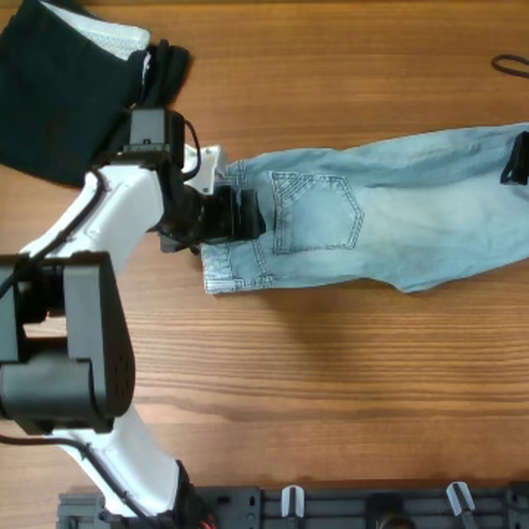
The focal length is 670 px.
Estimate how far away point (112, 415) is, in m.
0.492
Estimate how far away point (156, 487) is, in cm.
64.6
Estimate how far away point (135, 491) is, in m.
0.624
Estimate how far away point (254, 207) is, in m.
0.846
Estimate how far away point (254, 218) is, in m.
0.842
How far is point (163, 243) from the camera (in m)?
0.850
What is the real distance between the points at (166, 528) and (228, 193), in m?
0.388
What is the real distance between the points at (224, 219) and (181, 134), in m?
0.116
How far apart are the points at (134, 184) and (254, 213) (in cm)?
23.9
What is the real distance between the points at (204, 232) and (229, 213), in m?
0.039
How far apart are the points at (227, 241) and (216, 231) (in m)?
0.018
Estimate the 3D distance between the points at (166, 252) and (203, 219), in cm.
10.3
